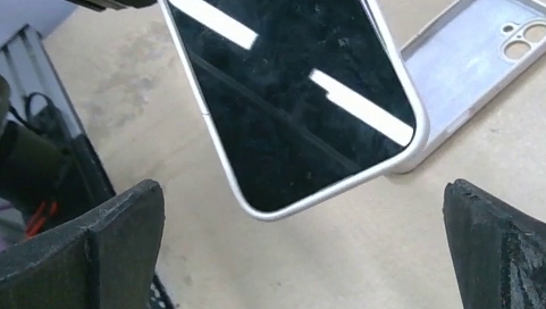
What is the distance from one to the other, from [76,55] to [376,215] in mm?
429

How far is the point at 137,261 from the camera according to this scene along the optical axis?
5.12 inches

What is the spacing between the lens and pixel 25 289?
81 millimetres

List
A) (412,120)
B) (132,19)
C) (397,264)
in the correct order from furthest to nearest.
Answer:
(132,19), (397,264), (412,120)

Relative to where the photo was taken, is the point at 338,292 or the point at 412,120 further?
the point at 338,292

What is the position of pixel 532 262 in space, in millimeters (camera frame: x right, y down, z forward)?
(49, 20, 89)

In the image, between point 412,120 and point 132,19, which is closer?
point 412,120

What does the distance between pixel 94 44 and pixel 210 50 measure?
1.433ft

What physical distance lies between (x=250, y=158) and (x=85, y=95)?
40.6 centimetres

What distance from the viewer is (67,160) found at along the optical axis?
18.35 inches

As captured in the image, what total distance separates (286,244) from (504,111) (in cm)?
16.6

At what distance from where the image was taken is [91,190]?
446 millimetres

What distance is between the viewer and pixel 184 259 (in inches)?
14.59

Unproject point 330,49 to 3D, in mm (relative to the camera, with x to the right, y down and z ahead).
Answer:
(20, -36, 166)

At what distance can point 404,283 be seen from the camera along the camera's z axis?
0.930 feet

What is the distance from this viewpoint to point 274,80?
17.6 cm

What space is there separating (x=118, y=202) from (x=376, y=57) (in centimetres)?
9.1

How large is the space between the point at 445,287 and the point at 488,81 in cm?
13.7

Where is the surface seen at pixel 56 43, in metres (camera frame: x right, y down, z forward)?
(-0.266, -0.137, 0.622)

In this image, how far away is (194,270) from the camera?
361 millimetres

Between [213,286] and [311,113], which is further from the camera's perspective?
[213,286]

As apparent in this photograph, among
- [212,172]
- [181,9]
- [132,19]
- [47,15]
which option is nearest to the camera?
[181,9]

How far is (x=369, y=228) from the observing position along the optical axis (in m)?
0.310
